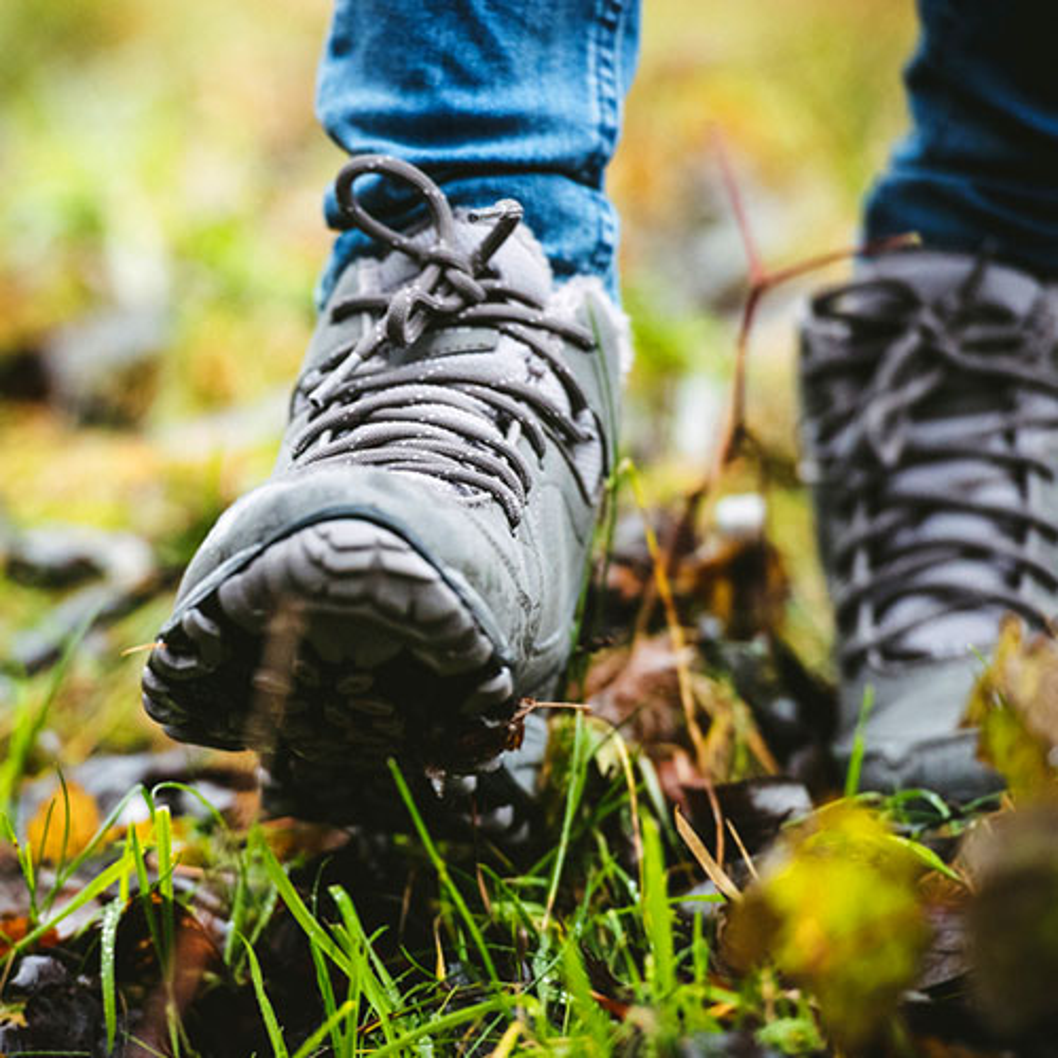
Which sits further from the lens, the shoelace at pixel 441,388 or the surface at 737,574?
=> The surface at 737,574
what is distance of the hiking boot at pixel 405,523 to the camera
=> 427 mm
Please tell me the depth of the dry grass blade at pixel 707,860 as seen from the camera.
=> 449 mm
Of the surface at 733,673 and the green grass blade at pixel 445,874, which has the smaller depth?
=> The green grass blade at pixel 445,874
Between the boot sole at pixel 337,671 and the boot tongue at pixel 957,472, which is at greater depth?
=> The boot tongue
distance from camera to the surface at 883,555?
=> 666 mm
What's the distance from my viewpoint to the surface at 1035,451?
=> 650 mm
Estimate the true distance between the boot tongue at pixel 957,472 and the dry grass blade at pixel 707,860.
=> 269 mm
